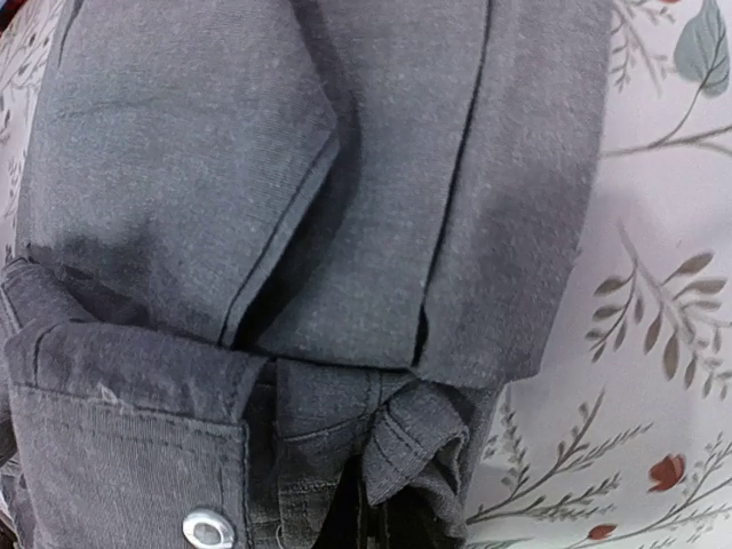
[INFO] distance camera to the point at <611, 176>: 74 mm
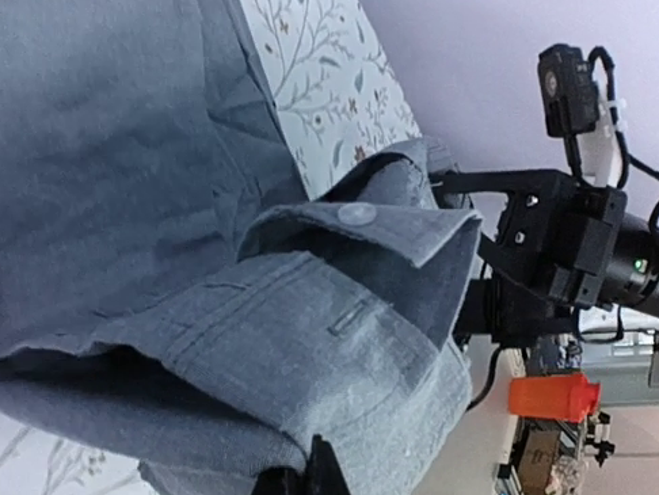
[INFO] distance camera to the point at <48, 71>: 171 mm
